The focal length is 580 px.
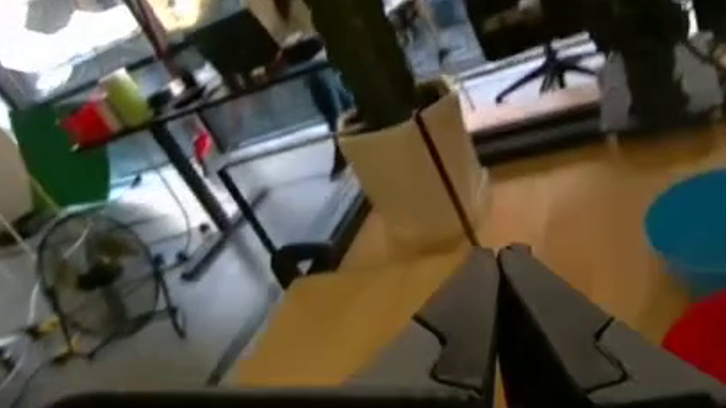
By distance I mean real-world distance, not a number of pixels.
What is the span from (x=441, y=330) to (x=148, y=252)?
2.787m

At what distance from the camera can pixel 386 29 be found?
1.806 feet

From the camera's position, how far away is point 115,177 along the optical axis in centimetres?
391.7

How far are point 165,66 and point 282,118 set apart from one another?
84.5cm

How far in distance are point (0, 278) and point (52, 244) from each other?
162.8cm

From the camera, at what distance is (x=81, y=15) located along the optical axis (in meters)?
3.783

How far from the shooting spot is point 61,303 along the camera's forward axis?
2.671m

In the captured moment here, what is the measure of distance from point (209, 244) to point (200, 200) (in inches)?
10.04

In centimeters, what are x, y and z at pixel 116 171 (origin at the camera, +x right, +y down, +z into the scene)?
(-154.2, -21.1, 390.0)

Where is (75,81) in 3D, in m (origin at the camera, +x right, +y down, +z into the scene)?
(-1.888, -0.826, 4.078)

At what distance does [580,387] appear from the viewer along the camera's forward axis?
0.188 feet

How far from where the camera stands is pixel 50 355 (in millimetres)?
2901

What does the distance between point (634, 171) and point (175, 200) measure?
3.402 metres

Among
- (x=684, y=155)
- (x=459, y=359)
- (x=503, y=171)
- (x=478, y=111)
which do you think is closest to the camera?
(x=459, y=359)

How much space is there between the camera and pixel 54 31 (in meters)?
3.905

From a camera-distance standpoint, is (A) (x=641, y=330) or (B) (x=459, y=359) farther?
(A) (x=641, y=330)

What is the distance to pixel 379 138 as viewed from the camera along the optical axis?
54.4 centimetres

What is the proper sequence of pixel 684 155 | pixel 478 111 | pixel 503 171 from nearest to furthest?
pixel 684 155 < pixel 503 171 < pixel 478 111

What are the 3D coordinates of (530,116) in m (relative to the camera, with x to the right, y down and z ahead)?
(0.217, -0.113, 0.720)

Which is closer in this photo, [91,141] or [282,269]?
[282,269]

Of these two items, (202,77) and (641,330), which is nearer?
(641,330)

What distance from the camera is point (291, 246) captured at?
674 millimetres

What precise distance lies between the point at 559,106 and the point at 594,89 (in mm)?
55
